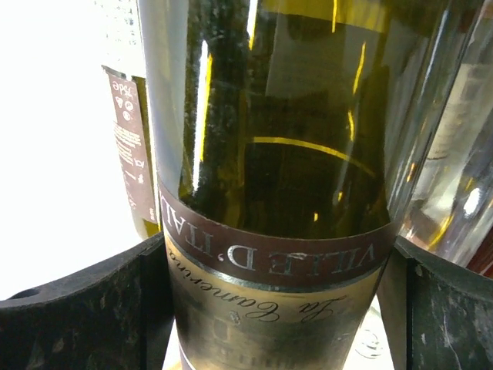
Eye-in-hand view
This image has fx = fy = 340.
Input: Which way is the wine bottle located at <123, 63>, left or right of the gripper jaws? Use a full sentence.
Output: With the gripper as reference, the wine bottle located at <123, 63> sits to the left.
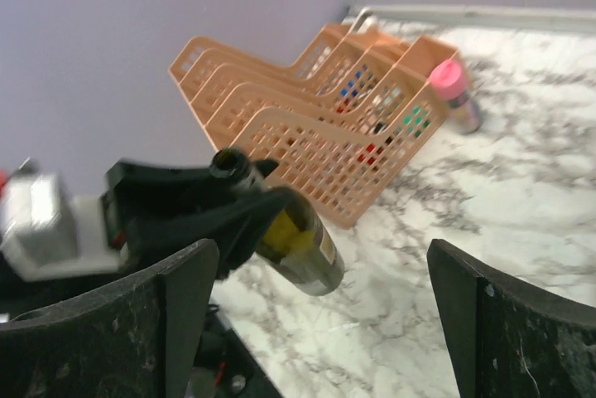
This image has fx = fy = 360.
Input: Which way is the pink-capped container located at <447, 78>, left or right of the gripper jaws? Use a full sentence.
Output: With the gripper as reference, the pink-capped container sits to the right.
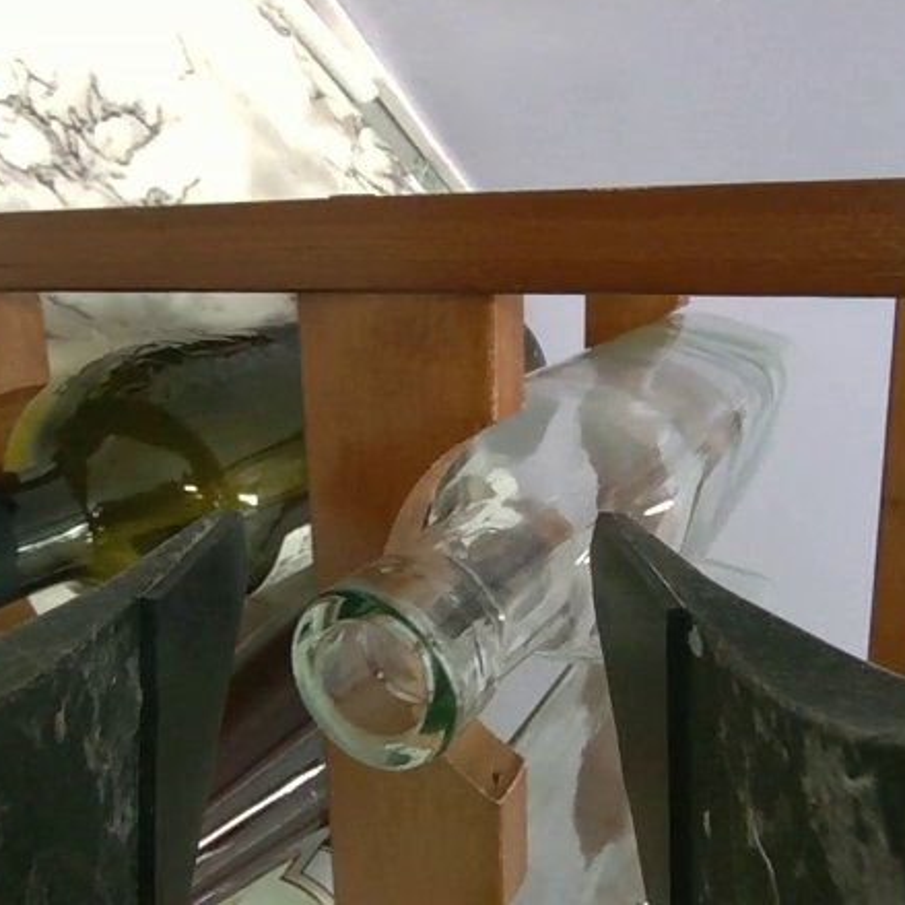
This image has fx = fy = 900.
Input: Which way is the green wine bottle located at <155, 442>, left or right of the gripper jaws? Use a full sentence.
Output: With the gripper as reference, the green wine bottle located at <155, 442> sits to the left.
